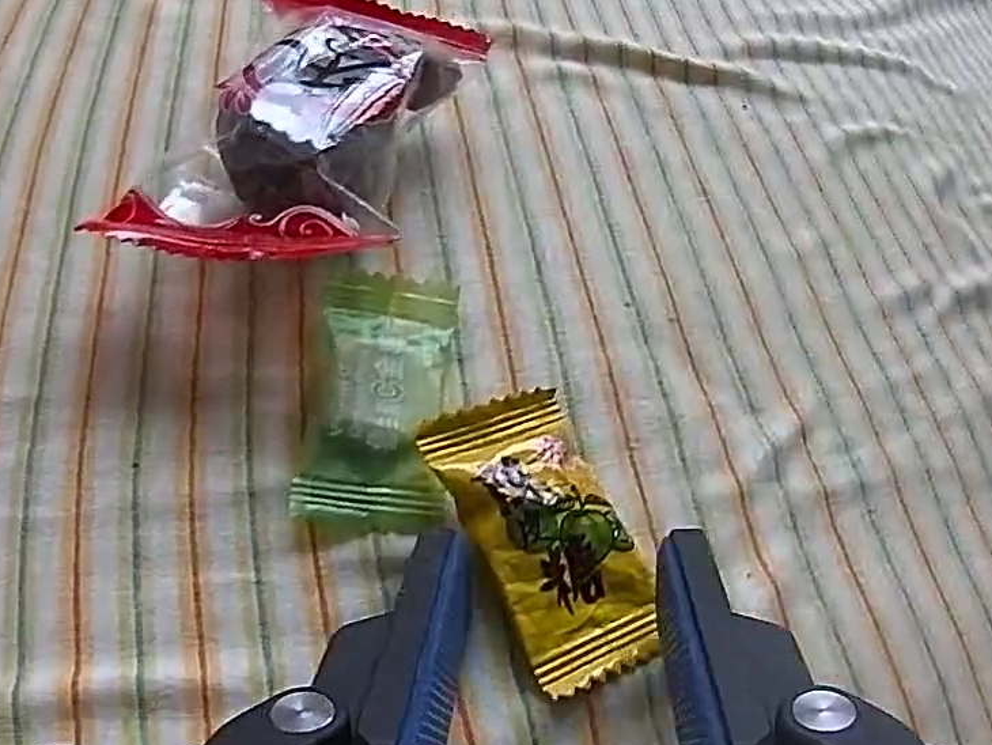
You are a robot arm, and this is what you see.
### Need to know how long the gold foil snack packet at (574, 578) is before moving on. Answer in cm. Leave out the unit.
4.6

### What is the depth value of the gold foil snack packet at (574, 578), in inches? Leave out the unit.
4.5

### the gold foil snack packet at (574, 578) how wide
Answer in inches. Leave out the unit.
0.8

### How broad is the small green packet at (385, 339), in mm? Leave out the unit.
21

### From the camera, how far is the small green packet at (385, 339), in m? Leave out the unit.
0.138

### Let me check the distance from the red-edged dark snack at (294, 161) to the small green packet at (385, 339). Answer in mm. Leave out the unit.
33

